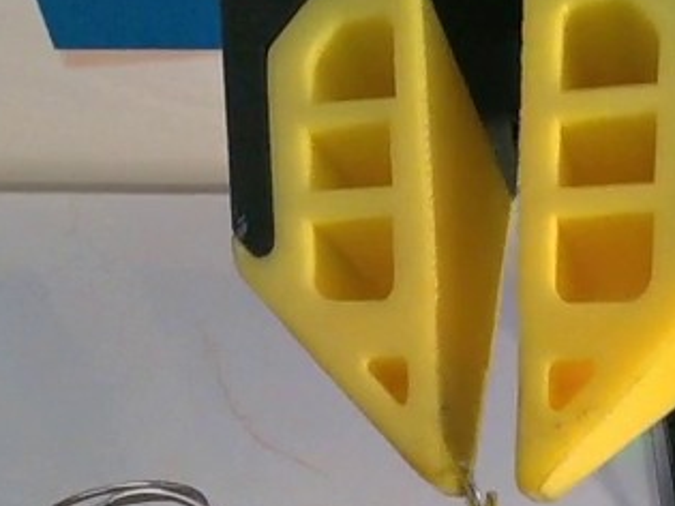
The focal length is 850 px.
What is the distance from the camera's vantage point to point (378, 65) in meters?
0.109

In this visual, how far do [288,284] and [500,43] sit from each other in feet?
0.191

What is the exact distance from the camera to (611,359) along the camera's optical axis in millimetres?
88

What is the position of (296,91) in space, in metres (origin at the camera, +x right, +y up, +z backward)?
(-0.005, 0.019, -0.107)

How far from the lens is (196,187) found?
851mm

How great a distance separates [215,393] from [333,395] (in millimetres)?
86

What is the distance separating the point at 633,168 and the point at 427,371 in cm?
3.3

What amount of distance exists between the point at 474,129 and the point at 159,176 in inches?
30.07

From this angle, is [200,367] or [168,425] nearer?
[168,425]

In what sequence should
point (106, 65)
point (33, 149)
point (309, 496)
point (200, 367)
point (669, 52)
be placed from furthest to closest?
point (33, 149), point (106, 65), point (200, 367), point (309, 496), point (669, 52)

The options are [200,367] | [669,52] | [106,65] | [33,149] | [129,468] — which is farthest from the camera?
[33,149]

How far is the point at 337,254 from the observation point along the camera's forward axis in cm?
10.8

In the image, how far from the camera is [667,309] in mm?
86

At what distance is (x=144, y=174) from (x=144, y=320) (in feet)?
0.702

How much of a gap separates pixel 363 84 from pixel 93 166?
793mm

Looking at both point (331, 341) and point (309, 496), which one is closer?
point (331, 341)

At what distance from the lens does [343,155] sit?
10.8 centimetres

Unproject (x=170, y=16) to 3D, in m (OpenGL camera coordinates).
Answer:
(-0.136, 0.195, -0.759)

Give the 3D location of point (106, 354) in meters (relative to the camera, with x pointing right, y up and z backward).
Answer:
(-0.173, -0.079, -0.666)

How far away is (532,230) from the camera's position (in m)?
0.093

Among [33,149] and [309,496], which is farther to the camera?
[33,149]

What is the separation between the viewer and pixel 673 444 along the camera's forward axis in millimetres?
502

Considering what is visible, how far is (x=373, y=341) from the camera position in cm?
10.0
